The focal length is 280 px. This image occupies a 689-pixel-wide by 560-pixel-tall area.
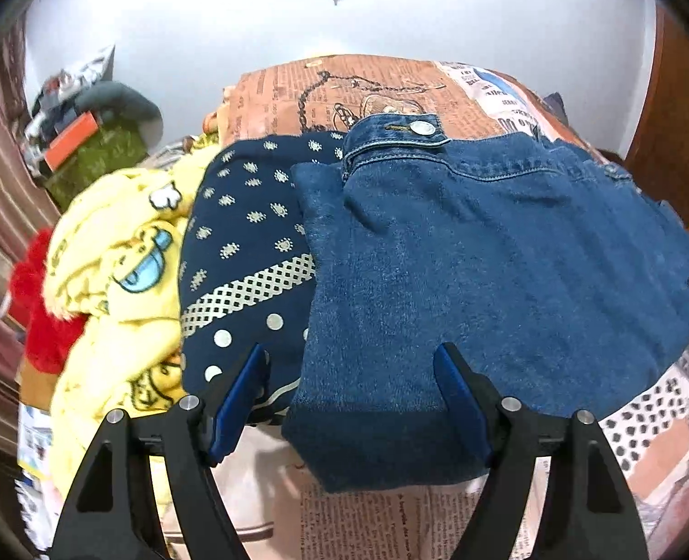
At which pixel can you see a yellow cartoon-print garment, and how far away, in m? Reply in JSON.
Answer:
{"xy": [120, 264], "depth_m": 0.199}

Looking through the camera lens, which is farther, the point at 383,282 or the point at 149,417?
the point at 383,282

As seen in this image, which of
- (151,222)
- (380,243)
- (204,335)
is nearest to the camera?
(204,335)

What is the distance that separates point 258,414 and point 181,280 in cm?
8.2

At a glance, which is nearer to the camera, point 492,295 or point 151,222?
point 492,295

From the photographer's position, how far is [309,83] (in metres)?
0.343

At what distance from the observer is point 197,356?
0.104 meters

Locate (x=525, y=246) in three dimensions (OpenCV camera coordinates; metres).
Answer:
(0.103, -0.018, 0.134)

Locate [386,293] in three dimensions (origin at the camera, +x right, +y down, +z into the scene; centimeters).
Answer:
(1.9, 0.6, 12.2)

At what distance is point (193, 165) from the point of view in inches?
11.71

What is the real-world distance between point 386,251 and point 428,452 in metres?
0.092

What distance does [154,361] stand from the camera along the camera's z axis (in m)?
0.184

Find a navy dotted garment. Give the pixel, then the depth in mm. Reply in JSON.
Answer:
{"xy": [243, 255], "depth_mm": 134}

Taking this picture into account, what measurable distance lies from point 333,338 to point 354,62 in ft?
1.738

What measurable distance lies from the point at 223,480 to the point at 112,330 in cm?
16.2

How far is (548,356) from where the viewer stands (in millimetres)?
109

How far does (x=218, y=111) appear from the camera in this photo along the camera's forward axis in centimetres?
32.2

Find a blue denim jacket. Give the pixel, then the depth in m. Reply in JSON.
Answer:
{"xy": [485, 264], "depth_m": 0.129}

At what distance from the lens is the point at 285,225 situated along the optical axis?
0.505ft

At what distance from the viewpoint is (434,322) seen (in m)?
0.117
